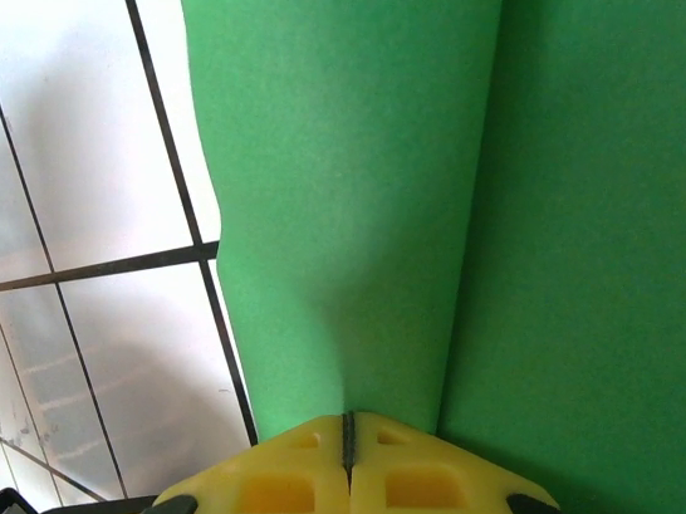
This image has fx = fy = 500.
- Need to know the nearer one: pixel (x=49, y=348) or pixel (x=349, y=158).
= pixel (x=349, y=158)
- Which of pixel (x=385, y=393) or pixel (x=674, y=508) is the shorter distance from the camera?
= pixel (x=674, y=508)
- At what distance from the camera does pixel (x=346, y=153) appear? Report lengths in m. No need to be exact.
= 0.07
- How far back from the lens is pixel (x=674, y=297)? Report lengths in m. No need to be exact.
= 0.05
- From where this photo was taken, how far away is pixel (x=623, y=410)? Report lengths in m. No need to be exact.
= 0.06
